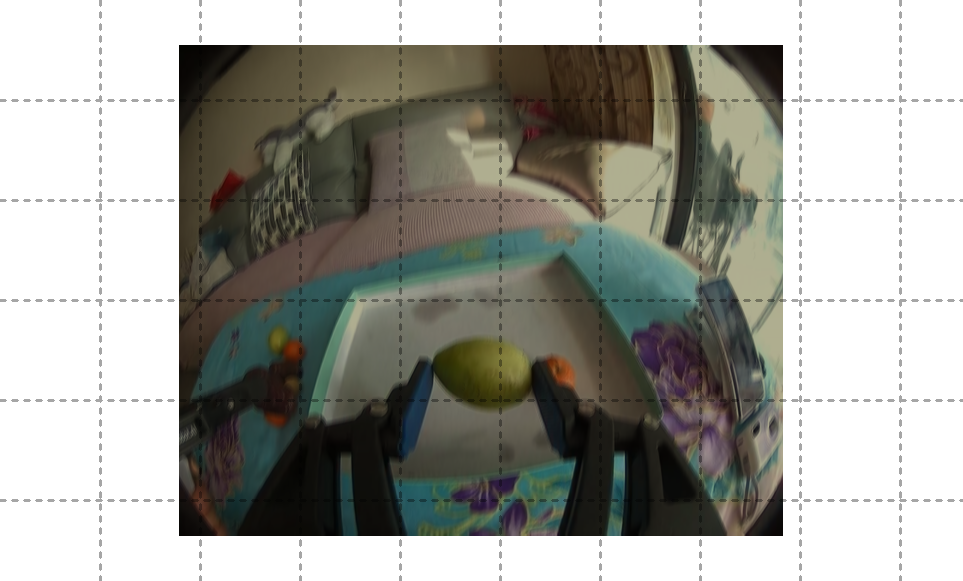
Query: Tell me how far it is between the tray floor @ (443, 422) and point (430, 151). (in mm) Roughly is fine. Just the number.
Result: 793
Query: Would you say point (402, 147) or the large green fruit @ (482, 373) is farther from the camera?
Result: point (402, 147)
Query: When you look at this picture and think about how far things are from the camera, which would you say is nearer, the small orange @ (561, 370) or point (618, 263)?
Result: small orange @ (561, 370)
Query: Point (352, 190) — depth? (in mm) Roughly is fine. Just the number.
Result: 824
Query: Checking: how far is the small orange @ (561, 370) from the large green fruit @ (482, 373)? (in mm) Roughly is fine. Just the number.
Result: 90
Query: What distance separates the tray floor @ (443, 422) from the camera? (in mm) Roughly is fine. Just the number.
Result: 176
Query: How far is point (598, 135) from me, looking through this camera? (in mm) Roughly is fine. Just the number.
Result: 730
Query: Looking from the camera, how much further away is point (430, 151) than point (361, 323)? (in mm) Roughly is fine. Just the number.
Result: 371
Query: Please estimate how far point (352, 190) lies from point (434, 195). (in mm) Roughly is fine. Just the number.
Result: 495
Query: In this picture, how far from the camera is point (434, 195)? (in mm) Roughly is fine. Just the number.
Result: 644
